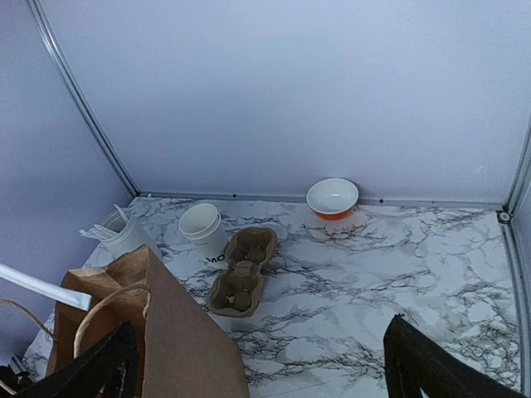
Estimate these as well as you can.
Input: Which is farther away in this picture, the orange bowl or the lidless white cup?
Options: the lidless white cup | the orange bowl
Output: the orange bowl
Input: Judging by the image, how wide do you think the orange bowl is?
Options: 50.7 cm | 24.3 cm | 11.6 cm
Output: 11.6 cm
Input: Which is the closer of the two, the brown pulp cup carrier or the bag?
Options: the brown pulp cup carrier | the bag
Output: the bag
